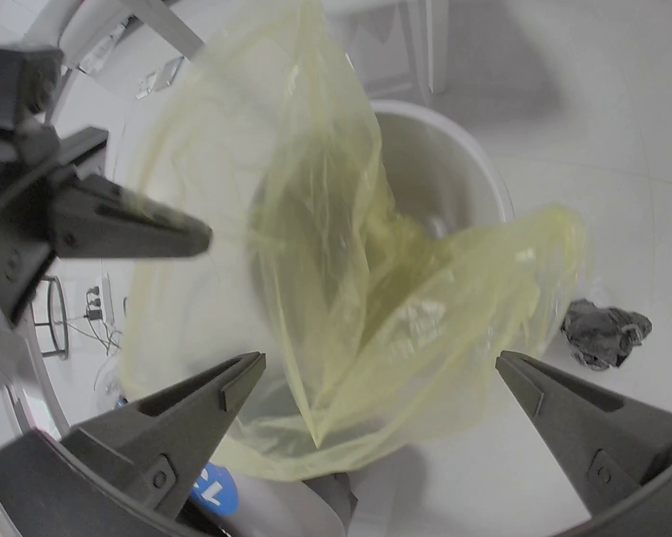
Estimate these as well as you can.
which of the surface at <555, 123> and the surface at <163, 173> does the camera see from farther away
the surface at <163, 173>
quick q: the surface at <526, 165> farther from cam than the surface at <193, 81>?
no
How far does the camera sit from the surface at <365, 27>, in cm?
42.7 cm
Depth estimate for the surface at <506, 151>, please. (Unit: cm)
33.9 cm
